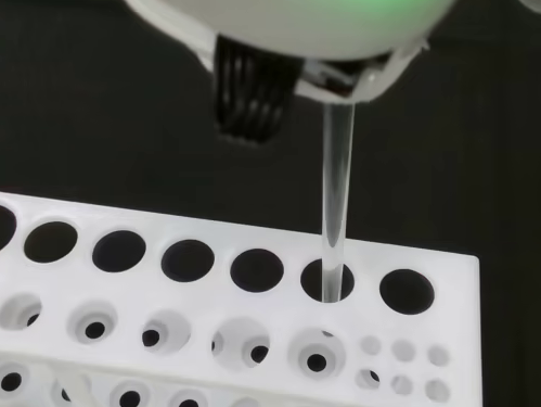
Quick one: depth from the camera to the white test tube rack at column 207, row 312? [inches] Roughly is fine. 10
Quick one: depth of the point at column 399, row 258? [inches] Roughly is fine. 10
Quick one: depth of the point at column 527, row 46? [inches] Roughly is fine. 19
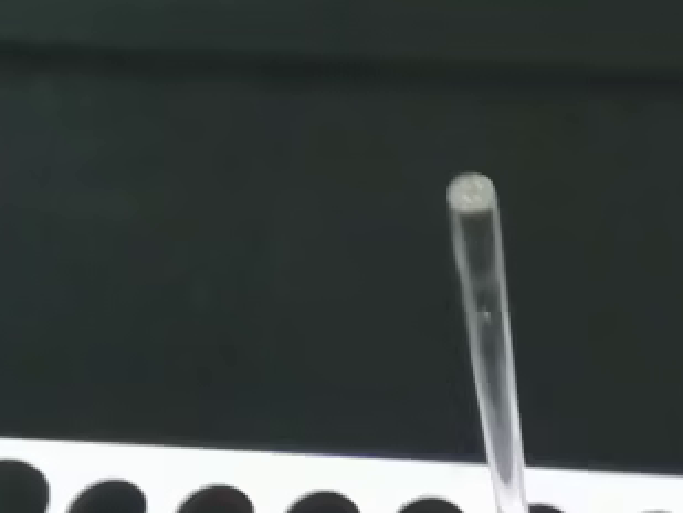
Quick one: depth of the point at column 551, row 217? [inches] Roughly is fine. 21
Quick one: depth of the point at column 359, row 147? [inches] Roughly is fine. 22
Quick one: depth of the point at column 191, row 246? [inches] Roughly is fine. 21
